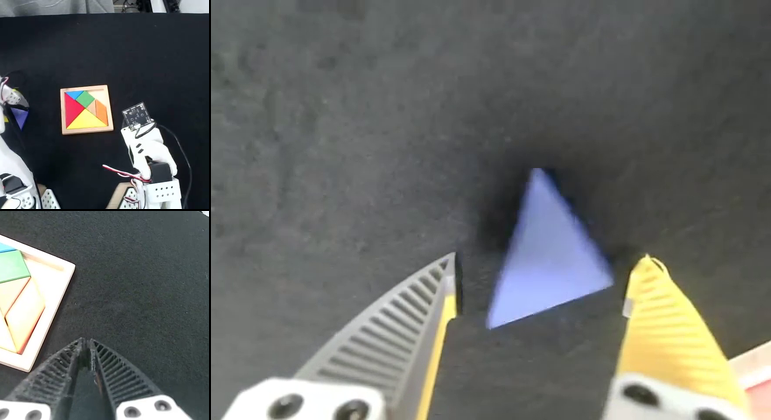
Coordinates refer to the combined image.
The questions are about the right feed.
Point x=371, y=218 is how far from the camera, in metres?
approx. 0.127 m
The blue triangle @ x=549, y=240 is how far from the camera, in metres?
approx. 0.123 m
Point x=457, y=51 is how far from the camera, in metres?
approx. 0.095 m
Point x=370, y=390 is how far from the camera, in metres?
approx. 0.073 m
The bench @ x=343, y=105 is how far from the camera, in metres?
approx. 0.104 m
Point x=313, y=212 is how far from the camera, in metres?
approx. 0.127 m
